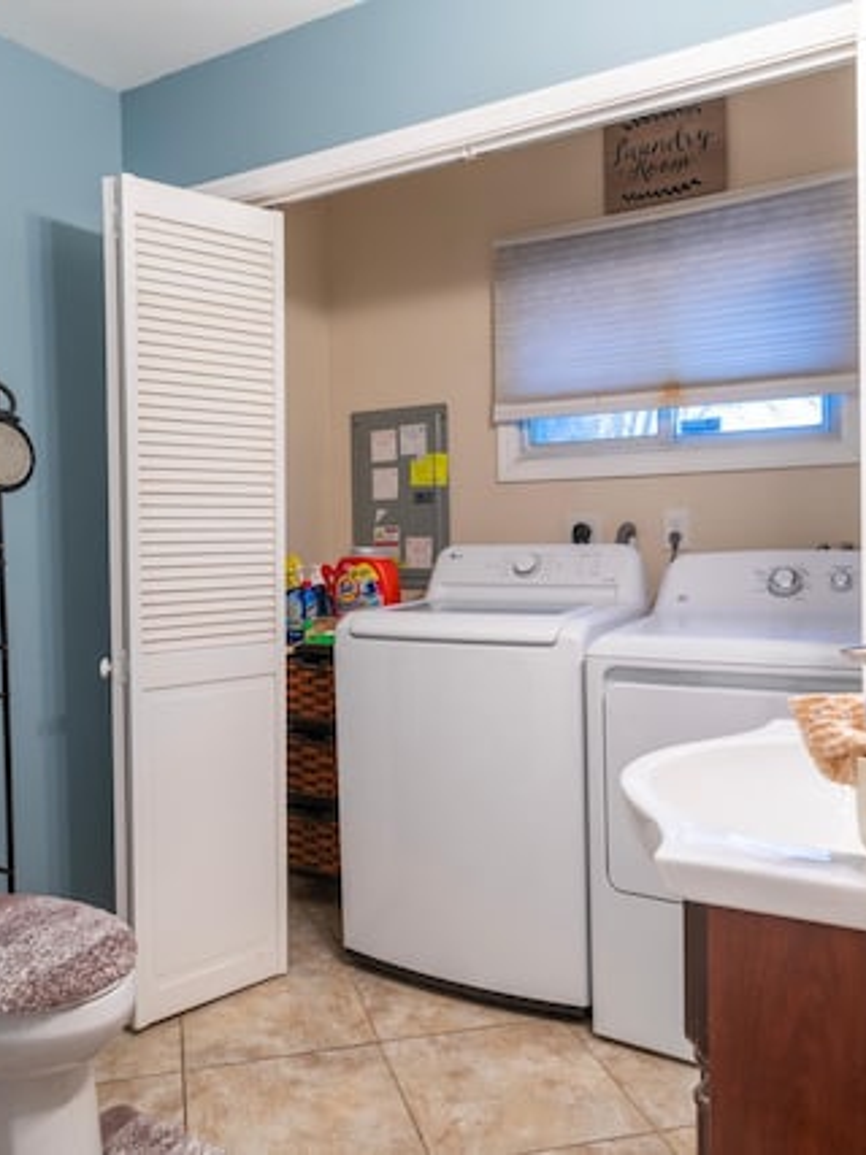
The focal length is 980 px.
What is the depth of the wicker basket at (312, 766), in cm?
322.1
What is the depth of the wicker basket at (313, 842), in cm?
325.8
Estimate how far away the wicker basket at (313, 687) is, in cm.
315.8
